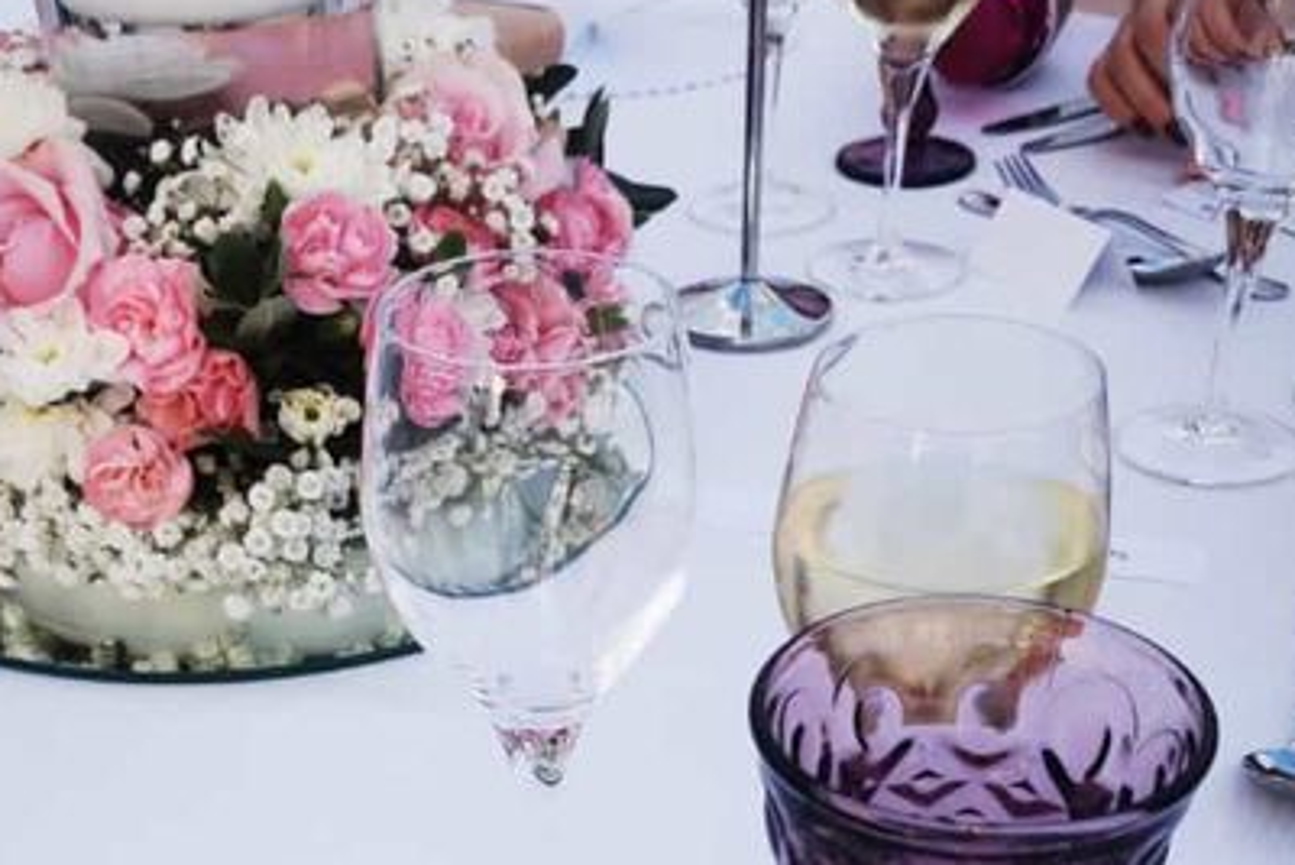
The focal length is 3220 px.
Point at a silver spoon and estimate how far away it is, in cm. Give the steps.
Pixel: (1141, 238)
Endpoints: (963, 192), (1286, 293)
Span in pixels = sqrt((1286 - 963)^2 + (293 - 192)^2) = 338 px
Real span ≈ 13.0 cm
Depth = focal length * real span / span in pixels = 3220 * 13.0 / 338 = 123.8 cm
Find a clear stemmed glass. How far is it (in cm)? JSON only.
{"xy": [535, 581], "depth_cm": 83.5}
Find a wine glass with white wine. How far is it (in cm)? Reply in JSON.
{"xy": [937, 503], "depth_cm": 84.5}
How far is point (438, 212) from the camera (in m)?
1.018
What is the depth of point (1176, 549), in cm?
104.3
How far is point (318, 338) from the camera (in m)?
0.992
